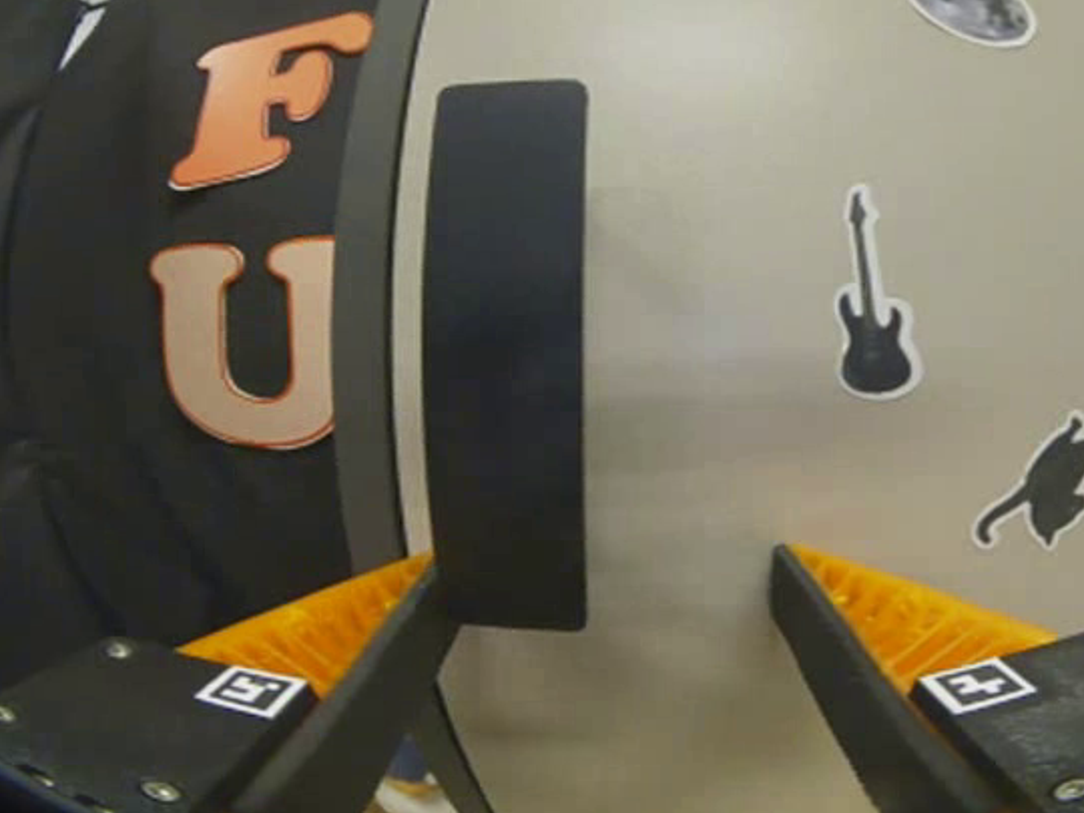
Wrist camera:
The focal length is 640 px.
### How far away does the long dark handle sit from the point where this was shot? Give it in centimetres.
Approximately 11.9 cm

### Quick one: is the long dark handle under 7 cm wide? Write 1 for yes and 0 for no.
1

